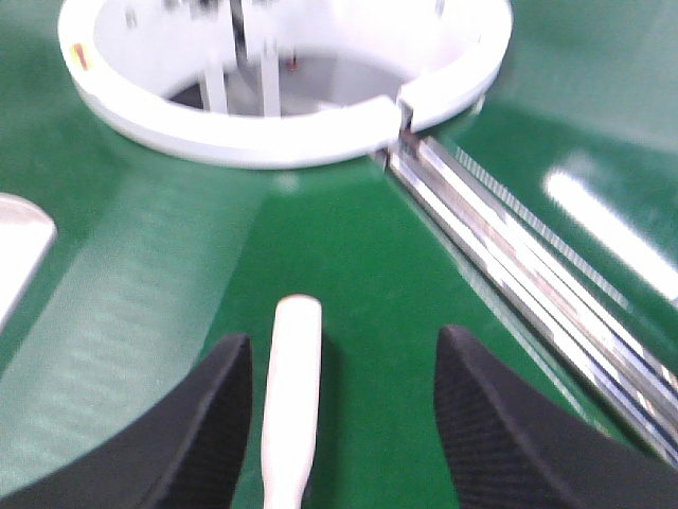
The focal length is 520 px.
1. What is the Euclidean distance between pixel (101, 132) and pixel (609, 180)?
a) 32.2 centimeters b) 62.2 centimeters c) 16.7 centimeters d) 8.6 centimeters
b)
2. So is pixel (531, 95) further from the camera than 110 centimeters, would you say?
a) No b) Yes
a)
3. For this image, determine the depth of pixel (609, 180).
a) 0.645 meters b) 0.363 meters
a)
